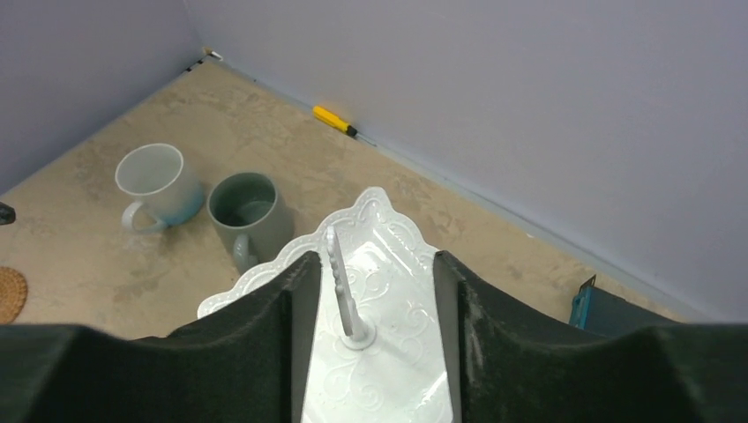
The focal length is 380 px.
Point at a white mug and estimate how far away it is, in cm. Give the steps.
Location: (154, 176)
Opposite edges: (142, 146), (168, 225)
Size in pixels = √((168 − 142)² + (225 − 146)²) = 83 px
Physical size ≈ 11.5 cm
Distance from the camera = focal length × physical size ÷ size in pixels = 380 × 11.5 ÷ 83 = 52.7 cm
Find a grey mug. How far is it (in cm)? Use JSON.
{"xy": [248, 211], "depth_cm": 56.2}
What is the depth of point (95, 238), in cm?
54.8
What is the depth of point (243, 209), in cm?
55.8
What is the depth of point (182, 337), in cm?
7.1
